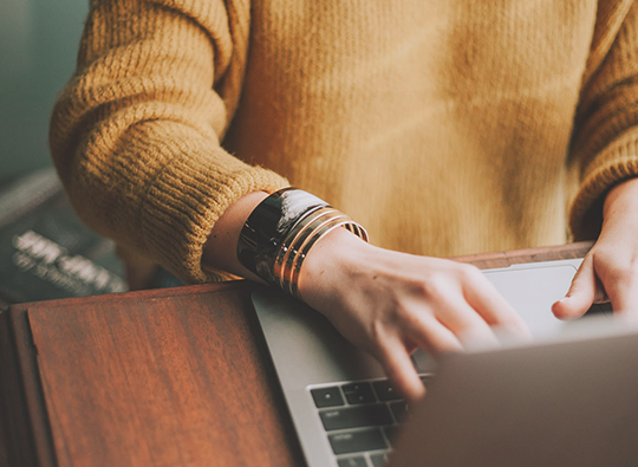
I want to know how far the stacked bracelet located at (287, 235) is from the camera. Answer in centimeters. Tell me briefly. 57.9 centimeters from the camera.
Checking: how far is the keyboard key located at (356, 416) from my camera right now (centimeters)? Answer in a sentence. I'd say 49.3 centimeters.
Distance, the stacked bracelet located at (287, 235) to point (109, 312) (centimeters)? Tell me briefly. 12.7 centimeters
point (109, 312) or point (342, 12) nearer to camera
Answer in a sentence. Point (109, 312) is nearer.
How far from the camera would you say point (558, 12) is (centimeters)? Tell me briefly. Approximately 80.6 centimeters.
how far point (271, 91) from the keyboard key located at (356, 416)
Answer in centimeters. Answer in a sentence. I'd say 38.7 centimeters.
